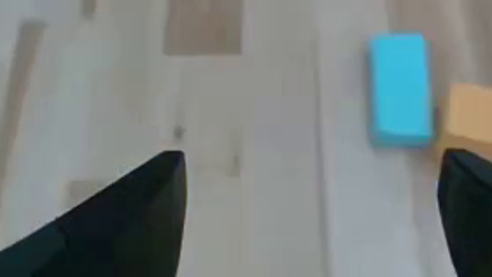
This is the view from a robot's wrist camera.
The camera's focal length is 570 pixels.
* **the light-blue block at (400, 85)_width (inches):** 1.2
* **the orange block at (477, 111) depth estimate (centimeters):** 27.5
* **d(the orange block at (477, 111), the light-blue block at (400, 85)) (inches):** 1.6
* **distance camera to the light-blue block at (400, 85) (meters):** 0.299
